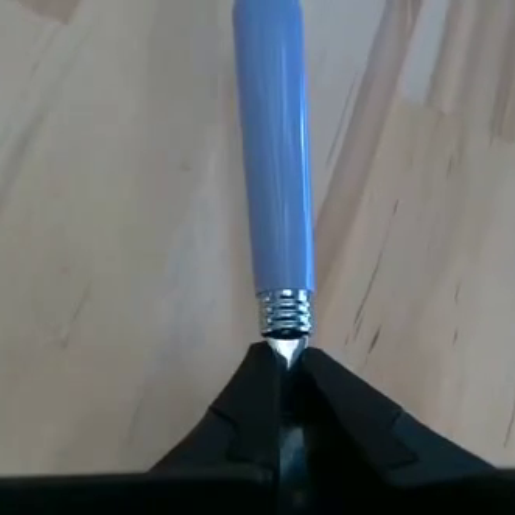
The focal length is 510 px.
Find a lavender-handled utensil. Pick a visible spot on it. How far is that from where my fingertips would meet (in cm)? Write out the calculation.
Where the fingertips would meet: at (300, 367), depth ~ 10.9 cm
Lavender-handled utensil: at (274, 148), depth ~ 10.4 cm
Ahead = object depth - fingertip depth = 10.4 - 10.9 = -0.5 cm
Right of the fingertips ~ -0.6 cm
Down from the fingertips ~ -4.6 cm
Distance = sqrt(ahead**2 + right**2 + down**2) = sqrt((-0.5)**2 + (-0.6)**2 + (-4.6)**2) = 4.7 cm
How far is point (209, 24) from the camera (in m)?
0.14
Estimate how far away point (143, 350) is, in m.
0.12
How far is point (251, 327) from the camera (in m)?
0.13
